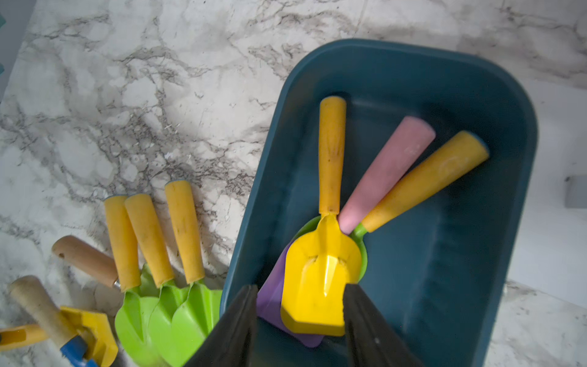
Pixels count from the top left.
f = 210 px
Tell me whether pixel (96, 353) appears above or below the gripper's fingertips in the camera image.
below
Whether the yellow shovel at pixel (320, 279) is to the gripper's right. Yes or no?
yes
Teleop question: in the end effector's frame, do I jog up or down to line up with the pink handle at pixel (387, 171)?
up
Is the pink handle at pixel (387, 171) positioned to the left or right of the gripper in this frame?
right
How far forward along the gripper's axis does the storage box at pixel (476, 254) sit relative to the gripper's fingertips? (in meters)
approx. 0.039 m
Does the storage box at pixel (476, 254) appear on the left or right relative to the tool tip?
right
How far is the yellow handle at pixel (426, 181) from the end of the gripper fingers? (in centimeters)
approx. 12.6 cm
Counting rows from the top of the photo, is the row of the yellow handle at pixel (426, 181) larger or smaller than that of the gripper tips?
smaller
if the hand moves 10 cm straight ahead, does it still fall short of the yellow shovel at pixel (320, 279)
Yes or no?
no
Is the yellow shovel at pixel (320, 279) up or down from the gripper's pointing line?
down
